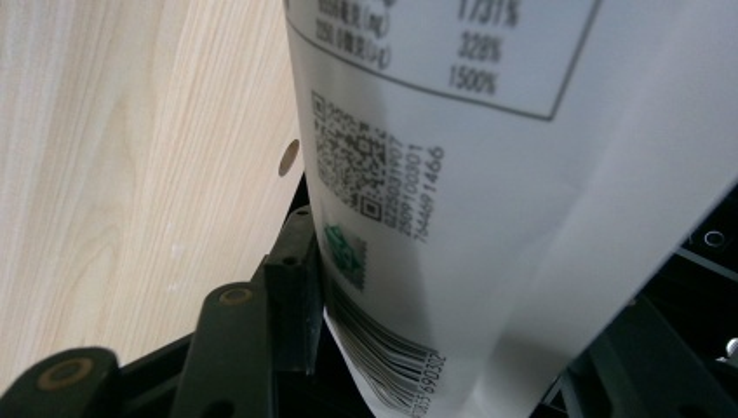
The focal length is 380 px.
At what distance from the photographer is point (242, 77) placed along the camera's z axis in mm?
272

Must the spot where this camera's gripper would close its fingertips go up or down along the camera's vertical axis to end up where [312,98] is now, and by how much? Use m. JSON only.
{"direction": "up", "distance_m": 0.023}

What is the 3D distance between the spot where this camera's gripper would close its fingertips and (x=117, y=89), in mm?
153

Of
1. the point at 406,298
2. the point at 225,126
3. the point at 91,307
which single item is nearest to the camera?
the point at 406,298

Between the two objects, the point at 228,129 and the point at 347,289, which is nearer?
the point at 347,289

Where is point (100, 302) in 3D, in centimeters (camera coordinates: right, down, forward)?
(-16.4, 5.7, 23.0)

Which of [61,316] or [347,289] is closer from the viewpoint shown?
[347,289]

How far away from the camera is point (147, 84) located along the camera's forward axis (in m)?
0.190

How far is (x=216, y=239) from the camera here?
0.353 meters

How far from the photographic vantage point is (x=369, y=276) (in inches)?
2.69

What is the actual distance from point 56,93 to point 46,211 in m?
0.054

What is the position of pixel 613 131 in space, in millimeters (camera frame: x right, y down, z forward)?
(28, -9, 42)

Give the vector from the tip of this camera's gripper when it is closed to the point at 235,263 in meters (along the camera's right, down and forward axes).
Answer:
(-0.160, 0.056, 0.318)

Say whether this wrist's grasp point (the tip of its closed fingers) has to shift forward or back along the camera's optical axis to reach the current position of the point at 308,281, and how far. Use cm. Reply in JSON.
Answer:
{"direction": "back", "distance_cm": 3.3}

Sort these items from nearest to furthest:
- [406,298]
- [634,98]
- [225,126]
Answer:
[634,98], [406,298], [225,126]

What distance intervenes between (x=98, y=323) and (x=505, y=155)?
28.0cm

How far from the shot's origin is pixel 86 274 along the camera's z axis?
0.208m

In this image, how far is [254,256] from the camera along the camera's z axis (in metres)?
0.492

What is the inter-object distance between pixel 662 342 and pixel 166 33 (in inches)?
8.81

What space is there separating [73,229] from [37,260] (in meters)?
0.020

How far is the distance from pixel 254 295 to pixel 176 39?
18.1 cm

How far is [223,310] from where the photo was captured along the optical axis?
67 mm

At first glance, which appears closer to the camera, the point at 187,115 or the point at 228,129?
the point at 187,115

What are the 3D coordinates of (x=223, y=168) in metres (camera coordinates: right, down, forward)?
(-0.117, -0.033, 0.305)

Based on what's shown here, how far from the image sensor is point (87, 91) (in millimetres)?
161

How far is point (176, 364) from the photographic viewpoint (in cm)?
6.8

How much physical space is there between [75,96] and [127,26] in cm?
3.8
